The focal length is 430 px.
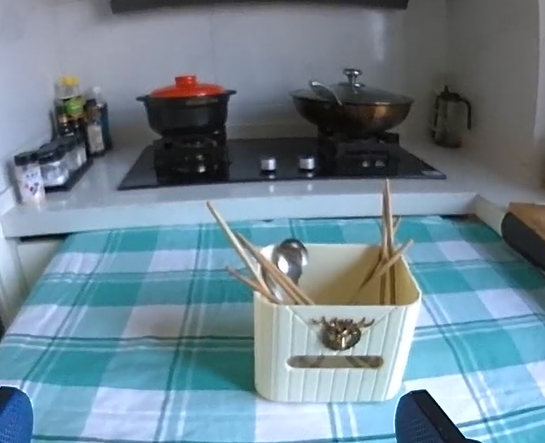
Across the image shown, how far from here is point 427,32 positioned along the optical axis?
4.282 feet

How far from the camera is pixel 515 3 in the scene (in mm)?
921

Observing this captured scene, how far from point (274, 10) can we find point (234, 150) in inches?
18.86

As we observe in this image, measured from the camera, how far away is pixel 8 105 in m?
0.840

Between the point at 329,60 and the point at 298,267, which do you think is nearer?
the point at 298,267

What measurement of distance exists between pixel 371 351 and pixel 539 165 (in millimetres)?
877

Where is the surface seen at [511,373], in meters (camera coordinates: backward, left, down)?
(-0.458, -0.303, 0.176)

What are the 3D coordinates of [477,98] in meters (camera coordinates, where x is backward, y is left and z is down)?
(-1.194, -0.633, -0.382)

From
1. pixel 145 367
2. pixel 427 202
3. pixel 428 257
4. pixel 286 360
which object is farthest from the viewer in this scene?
pixel 427 202

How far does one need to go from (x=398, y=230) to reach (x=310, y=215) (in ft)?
0.590

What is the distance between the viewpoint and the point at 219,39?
1256mm

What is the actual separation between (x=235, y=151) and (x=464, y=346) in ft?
2.693

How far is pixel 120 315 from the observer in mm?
573

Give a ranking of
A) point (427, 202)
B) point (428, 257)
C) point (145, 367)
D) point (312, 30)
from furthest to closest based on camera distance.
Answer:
1. point (312, 30)
2. point (427, 202)
3. point (428, 257)
4. point (145, 367)

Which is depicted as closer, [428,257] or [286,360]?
[286,360]

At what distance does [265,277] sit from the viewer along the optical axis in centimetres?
46.5

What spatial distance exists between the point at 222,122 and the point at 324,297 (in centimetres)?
70.7

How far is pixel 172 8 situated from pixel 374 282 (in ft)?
3.613

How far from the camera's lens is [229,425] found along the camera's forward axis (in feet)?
1.313

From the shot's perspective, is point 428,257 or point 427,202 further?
point 427,202

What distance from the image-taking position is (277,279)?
0.455 metres

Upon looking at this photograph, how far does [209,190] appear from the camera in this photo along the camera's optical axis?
2.914ft

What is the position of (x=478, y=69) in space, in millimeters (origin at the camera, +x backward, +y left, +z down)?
(-1164, -633, -469)
